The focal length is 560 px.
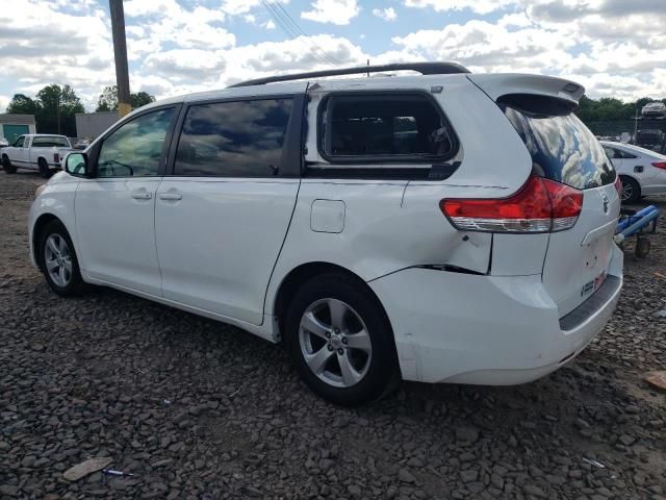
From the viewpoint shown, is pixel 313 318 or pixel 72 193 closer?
pixel 313 318

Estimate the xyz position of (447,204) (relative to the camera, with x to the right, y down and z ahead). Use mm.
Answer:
(535, -211, 2611)

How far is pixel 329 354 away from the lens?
318 centimetres

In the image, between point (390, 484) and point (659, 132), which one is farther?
point (659, 132)

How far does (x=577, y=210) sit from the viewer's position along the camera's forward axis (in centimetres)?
271

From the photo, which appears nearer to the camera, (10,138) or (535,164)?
(535,164)

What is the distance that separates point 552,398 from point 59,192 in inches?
167

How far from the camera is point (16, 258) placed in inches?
266

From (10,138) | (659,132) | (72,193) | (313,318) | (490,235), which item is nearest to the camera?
(490,235)

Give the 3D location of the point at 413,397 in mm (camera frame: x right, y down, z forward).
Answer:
(480, 876, 3338)

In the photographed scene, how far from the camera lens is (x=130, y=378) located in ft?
11.7

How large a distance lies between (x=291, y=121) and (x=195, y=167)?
88 centimetres

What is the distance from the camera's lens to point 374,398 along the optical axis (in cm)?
306

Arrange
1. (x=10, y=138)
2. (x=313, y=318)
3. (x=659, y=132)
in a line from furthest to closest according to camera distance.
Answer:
(x=10, y=138) > (x=659, y=132) > (x=313, y=318)

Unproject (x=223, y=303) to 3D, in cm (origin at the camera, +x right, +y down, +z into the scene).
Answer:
(-71, 35, 362)

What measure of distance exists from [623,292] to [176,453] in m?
4.78

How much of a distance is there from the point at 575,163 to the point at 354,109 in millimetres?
1210

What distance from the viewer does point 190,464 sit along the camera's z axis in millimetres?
2709

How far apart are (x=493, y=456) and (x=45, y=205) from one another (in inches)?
170

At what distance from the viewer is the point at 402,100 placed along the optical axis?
2949 millimetres

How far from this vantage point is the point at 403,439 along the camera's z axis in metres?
2.94

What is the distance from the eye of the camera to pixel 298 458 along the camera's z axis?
2.77m

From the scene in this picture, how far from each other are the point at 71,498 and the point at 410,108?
2.44 metres
